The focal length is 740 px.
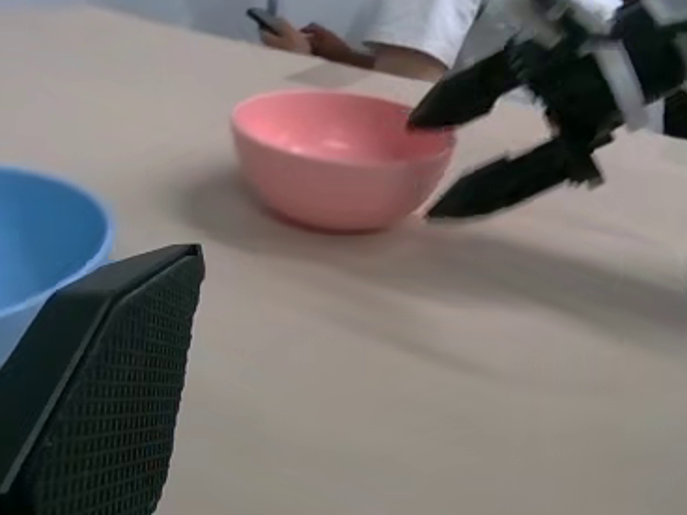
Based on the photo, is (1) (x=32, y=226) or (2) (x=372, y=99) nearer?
(1) (x=32, y=226)

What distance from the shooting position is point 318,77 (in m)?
0.784

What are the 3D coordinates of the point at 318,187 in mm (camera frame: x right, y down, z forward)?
(-13, -39, 406)

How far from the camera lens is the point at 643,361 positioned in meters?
0.342

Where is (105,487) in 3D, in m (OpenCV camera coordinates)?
(-0.022, 0.022, 0.072)

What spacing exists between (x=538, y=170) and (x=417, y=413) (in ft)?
0.484

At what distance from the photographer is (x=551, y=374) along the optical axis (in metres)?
0.326

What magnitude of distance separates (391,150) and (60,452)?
0.435 metres

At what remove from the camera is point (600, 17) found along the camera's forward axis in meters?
0.342

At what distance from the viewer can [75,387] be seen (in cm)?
6.7

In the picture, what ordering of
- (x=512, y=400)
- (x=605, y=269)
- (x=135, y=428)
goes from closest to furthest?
(x=135, y=428) → (x=512, y=400) → (x=605, y=269)

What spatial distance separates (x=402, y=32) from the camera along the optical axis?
38.92 inches

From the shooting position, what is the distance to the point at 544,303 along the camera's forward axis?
1.243 ft

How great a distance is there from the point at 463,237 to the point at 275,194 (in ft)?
0.371

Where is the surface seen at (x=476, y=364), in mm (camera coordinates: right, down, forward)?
(59, 47, 327)

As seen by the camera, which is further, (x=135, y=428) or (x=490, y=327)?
(x=490, y=327)

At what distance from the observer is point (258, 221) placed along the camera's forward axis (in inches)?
16.89

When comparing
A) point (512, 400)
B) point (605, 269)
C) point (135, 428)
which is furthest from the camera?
point (605, 269)

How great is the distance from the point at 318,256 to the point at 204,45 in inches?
21.69

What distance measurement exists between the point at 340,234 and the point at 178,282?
0.329 metres

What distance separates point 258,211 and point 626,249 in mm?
225

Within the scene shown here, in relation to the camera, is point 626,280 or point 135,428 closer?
point 135,428

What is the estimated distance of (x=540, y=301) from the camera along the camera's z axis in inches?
14.98
